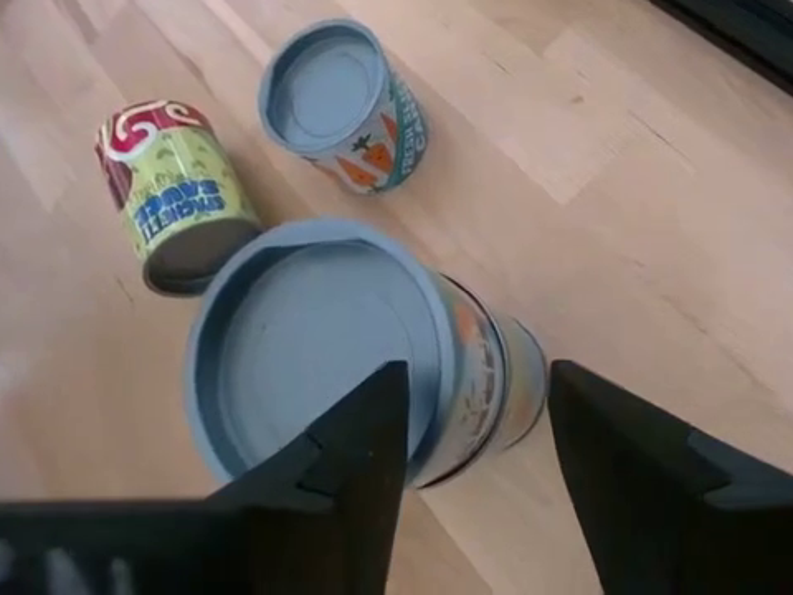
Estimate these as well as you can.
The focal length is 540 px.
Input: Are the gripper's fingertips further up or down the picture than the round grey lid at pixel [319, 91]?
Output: Down.
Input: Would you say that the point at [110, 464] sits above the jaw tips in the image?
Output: No.
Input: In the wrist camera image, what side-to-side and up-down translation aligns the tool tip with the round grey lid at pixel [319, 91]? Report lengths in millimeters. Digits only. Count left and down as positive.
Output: [65, -58]
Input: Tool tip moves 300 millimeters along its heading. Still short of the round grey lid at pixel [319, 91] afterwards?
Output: No.
